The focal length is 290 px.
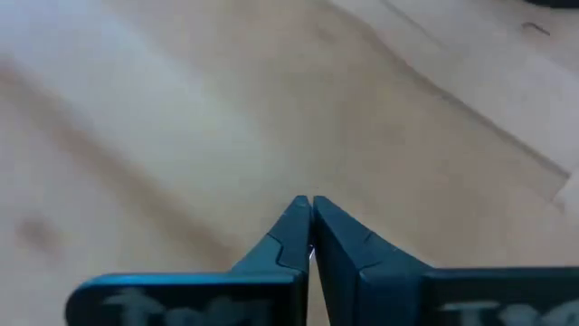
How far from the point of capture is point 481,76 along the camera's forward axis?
117 mm

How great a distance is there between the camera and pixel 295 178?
0.122 meters

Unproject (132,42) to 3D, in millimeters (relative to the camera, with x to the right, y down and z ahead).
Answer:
(-68, -52, 128)

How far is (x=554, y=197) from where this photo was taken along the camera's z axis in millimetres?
114

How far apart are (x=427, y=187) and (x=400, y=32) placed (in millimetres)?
64

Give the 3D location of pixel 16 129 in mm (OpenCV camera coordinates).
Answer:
(-122, -14, 131)

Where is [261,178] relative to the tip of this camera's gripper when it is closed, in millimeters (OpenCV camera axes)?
(-22, -11, 14)

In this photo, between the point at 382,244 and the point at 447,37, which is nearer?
the point at 382,244

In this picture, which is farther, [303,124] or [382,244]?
[303,124]

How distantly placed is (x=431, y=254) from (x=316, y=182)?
5.4 cm

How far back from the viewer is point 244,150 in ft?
0.405

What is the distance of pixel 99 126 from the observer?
128 millimetres

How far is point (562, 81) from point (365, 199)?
9.0 centimetres

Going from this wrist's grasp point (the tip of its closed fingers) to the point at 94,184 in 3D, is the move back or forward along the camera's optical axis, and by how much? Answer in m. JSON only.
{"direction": "forward", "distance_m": 0.018}

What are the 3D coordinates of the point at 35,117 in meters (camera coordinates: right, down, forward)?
(-0.113, -0.019, 0.130)

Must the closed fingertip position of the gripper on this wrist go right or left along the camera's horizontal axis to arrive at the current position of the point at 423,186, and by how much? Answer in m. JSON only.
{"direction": "right", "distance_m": 0.044}

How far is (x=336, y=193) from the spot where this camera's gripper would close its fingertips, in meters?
0.016

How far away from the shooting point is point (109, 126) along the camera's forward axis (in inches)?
5.03

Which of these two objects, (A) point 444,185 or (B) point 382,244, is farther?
(A) point 444,185

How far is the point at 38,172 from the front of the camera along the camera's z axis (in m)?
0.130

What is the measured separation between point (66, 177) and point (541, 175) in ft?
0.650

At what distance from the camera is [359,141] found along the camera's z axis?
0.394 ft

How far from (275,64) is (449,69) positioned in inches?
2.79

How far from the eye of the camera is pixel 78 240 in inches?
5.02

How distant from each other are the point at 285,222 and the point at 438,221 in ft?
0.234
